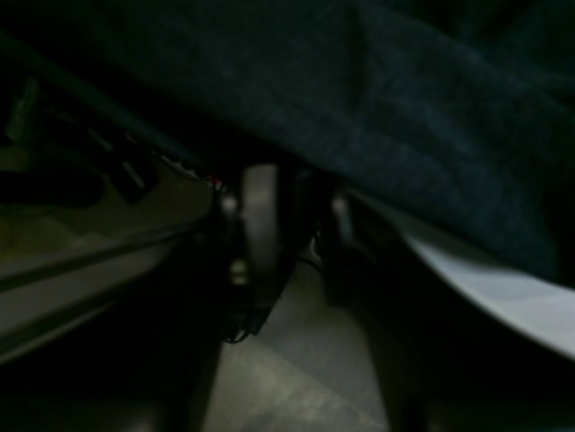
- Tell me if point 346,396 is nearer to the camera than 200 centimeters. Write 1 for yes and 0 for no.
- 1
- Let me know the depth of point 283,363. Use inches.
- Point 283,363 sits about 36.4 inches away.
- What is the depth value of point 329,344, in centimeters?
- 90.1 centimeters.
